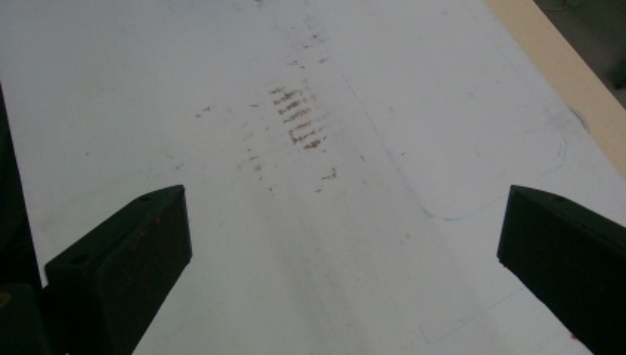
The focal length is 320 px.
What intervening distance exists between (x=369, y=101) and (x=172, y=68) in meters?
0.196

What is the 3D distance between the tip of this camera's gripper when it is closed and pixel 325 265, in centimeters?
16.3

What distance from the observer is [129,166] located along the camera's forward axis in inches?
10.91

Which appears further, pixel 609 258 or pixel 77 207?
pixel 77 207

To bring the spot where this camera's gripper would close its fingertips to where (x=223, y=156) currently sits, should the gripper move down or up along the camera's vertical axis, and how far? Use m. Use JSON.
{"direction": "up", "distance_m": 0.025}

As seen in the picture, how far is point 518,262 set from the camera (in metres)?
0.088

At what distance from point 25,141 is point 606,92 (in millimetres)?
594

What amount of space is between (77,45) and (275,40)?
0.636ft

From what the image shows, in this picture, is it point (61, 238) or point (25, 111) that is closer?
point (61, 238)

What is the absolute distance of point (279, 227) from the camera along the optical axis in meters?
0.269

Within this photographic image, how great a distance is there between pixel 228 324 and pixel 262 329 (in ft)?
0.085

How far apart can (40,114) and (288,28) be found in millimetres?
247

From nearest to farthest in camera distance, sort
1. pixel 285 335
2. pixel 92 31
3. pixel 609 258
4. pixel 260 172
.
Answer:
pixel 609 258
pixel 285 335
pixel 260 172
pixel 92 31

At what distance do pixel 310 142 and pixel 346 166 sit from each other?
3.9cm

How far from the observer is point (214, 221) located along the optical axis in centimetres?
26.7

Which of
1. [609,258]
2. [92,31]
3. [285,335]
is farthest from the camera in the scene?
[92,31]

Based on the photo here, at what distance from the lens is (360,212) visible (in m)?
0.279

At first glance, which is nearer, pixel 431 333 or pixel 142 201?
pixel 142 201

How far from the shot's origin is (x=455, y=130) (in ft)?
1.028

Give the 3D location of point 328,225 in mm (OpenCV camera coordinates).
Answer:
(14, 41, 273)

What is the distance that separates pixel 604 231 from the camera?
67 mm

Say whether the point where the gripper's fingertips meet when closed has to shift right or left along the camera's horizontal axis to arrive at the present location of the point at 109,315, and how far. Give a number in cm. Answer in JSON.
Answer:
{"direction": "left", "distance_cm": 4.6}

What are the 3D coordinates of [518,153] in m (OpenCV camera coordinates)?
(0.201, -0.023, 0.311)

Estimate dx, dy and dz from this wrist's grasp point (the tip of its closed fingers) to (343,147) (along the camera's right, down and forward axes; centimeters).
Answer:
(2.0, -3.4, 18.5)

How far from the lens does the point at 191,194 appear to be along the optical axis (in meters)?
0.273

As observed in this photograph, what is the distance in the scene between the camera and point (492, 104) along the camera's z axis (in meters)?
0.328

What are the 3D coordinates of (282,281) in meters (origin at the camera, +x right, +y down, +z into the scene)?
(-0.024, 0.083, 0.255)
